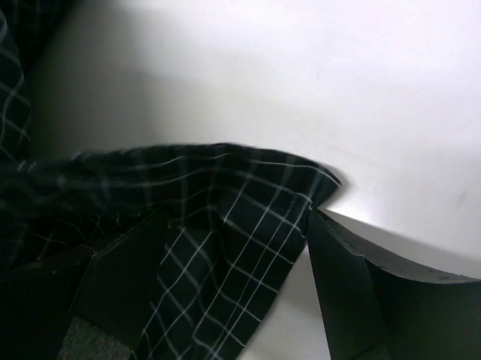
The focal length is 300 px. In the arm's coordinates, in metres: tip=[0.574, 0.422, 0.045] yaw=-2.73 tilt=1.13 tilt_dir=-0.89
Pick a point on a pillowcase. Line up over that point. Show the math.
Pillowcase: pixel (226, 217)
Spot straight below the gripper: (255, 215)
Offset right in the image: about -0.018 m
Offset up in the image: about -0.001 m
Image right, in the arm's axes = (cos(yaw), sin(yaw)) = (cos(-2.73), sin(-2.73)) = (-0.916, -0.400)
Image up, in the arm's axes = (-sin(yaw), cos(yaw)) = (0.400, -0.916)
Move = offset right * image right + offset up * image up = -0.018 * (-0.916, -0.400) + (-0.001) * (0.400, -0.916) = (0.016, 0.008) m
New position = tip + move = (0.574, 0.422) + (0.016, 0.008) = (0.590, 0.430) m
Distance to move = sqrt(0.016^2 + 0.008^2) = 0.018 m
Lined up before moving (within 0.02 m)? 0.018 < 0.02, so yes
